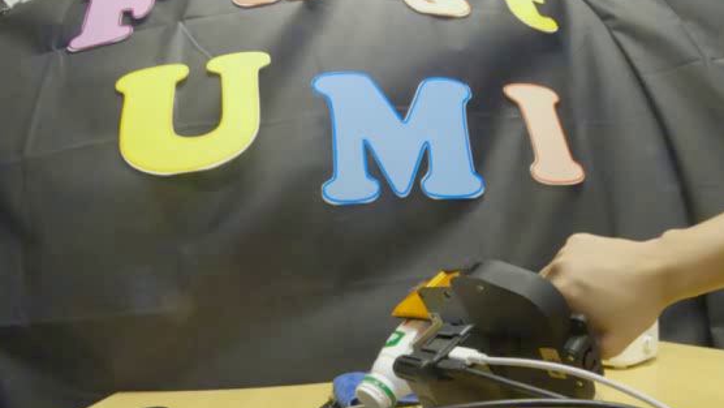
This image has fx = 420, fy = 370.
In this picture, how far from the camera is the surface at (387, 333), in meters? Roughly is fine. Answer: 0.78 m
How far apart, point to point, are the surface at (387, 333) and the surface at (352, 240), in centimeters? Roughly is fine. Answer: 21 cm
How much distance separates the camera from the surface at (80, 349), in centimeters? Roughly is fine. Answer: 64 cm
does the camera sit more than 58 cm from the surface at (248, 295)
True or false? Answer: True
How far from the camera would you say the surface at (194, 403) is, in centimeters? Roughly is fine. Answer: 60 cm
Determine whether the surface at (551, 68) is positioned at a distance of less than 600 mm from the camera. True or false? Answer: False
